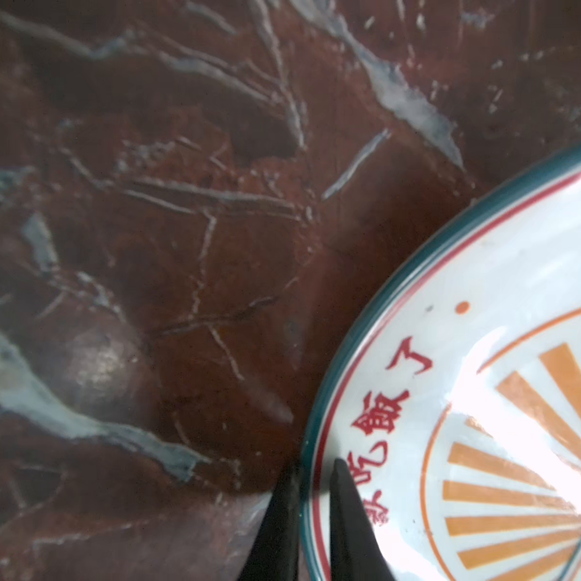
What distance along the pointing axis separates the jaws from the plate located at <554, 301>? roughly 1.0 cm
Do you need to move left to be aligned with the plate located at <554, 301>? no
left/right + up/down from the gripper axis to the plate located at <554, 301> right 6.1 cm; up 4.8 cm
